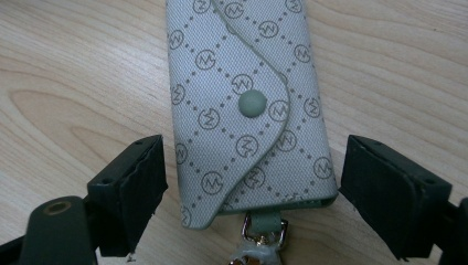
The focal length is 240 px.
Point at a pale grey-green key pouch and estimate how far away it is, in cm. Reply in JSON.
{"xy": [248, 104], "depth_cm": 9.0}
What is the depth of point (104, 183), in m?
0.061
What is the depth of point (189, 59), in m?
0.097
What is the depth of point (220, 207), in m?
0.090
